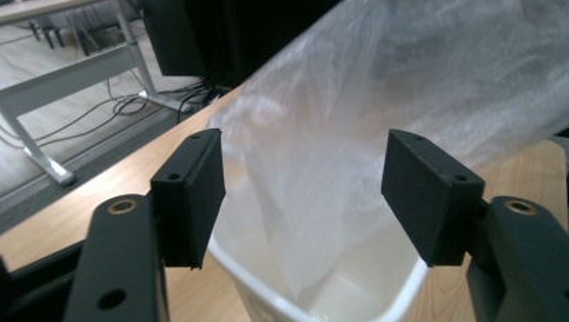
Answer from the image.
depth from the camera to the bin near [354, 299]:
29.5 centimetres.
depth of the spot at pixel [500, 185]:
39.2 centimetres.
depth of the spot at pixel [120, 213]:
7.0 centimetres.
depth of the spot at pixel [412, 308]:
28.2 centimetres.
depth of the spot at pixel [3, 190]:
144.2 centimetres.
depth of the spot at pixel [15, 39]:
324.4 centimetres.
